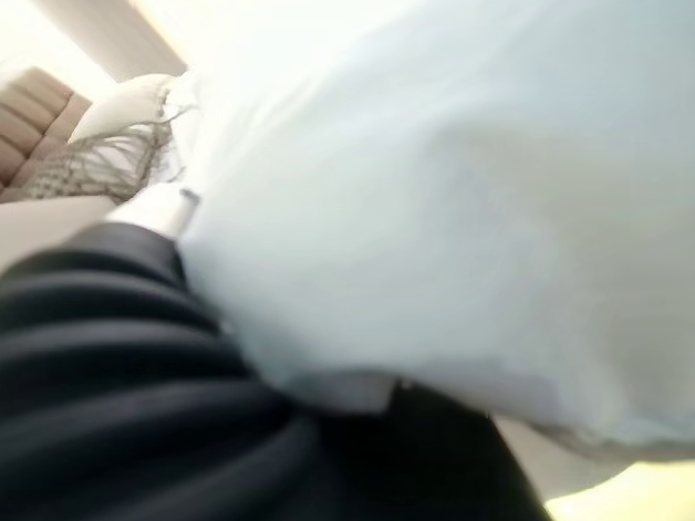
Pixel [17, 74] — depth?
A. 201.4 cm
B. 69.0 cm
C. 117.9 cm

C.

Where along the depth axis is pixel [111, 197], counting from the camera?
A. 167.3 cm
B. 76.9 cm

B.

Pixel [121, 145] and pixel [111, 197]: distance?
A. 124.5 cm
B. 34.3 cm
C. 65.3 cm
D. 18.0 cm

D.

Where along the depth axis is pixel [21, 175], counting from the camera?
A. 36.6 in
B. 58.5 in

A.

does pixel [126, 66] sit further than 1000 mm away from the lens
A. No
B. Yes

B.

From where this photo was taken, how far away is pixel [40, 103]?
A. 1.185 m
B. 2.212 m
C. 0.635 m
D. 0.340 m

A.

